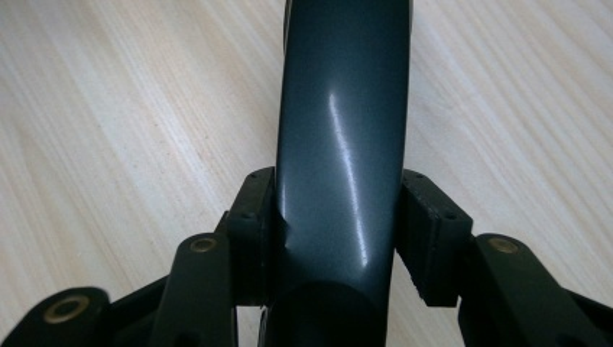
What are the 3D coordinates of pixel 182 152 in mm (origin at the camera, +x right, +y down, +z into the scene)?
(-66, -11, 168)

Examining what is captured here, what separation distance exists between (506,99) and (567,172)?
0.05 meters

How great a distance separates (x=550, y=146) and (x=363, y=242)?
14.0 centimetres

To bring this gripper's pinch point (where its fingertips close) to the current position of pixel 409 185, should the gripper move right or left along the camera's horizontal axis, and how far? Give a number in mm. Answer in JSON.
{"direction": "right", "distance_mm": 21}

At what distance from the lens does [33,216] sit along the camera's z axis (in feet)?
0.55

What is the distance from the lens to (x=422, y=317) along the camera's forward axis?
0.16 m

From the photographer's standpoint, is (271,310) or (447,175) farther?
(447,175)

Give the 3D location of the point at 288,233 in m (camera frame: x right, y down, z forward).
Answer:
(-0.005, 0.016, 0.085)

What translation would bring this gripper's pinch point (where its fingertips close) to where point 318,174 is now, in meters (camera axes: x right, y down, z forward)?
(-0.005, -0.006, -0.026)

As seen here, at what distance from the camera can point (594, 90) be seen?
0.534ft

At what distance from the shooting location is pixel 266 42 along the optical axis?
170mm

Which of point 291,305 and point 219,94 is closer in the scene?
point 291,305

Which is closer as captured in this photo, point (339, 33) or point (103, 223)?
point (339, 33)

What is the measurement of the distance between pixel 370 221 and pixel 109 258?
0.15 metres

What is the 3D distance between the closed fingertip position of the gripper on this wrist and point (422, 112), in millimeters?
84

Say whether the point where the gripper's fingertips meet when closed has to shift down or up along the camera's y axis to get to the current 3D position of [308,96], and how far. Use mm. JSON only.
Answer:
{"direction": "up", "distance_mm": 28}

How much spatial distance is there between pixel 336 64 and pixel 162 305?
72mm

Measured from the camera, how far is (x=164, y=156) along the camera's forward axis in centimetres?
16.8

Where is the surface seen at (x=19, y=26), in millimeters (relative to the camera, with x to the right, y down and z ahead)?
(-160, -82, 175)

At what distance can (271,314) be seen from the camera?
85mm

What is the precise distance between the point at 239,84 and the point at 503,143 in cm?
14.3

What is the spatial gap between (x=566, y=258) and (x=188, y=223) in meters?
0.20

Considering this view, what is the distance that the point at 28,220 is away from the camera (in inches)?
6.64

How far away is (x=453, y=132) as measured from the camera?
16.4 centimetres

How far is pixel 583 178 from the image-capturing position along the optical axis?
0.527 ft
